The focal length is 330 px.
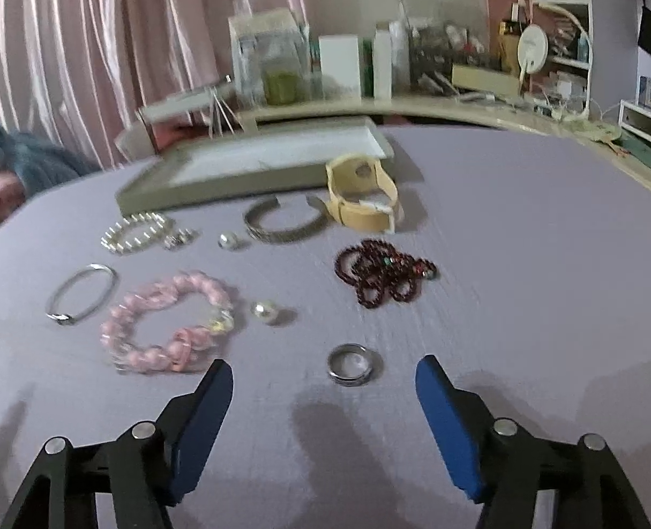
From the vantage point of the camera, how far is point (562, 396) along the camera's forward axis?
11.8cm

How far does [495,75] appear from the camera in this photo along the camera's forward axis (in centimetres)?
79.7

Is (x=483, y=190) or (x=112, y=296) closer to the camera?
(x=112, y=296)

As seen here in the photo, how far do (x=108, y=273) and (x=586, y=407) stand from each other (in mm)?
337

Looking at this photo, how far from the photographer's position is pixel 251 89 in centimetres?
77.4

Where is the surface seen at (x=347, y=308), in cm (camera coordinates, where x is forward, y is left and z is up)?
(18.1, -1.2, -2.4)

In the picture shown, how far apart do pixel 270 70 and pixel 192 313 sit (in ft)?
2.650

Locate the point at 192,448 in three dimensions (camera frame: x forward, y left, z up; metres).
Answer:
(0.072, 0.035, -0.048)

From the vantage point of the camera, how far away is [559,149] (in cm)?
41.1

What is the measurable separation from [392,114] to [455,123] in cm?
16.2

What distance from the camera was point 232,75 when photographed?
100.4 centimetres

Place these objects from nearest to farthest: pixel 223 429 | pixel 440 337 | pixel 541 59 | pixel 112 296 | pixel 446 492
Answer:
pixel 446 492
pixel 223 429
pixel 440 337
pixel 112 296
pixel 541 59

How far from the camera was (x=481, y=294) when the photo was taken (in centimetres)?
17.9

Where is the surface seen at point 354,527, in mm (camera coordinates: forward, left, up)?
(90, -11, -93)

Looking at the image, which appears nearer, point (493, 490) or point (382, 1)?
point (493, 490)

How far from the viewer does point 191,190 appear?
0.986ft

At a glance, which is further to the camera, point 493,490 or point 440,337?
point 440,337

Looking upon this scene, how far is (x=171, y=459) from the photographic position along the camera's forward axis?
6.2 centimetres

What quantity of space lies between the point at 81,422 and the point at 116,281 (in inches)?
4.99

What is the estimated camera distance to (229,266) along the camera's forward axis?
8.80 inches

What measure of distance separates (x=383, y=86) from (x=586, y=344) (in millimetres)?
864

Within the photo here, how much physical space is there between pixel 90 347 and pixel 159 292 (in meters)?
0.063

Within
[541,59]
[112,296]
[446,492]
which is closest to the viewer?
[446,492]
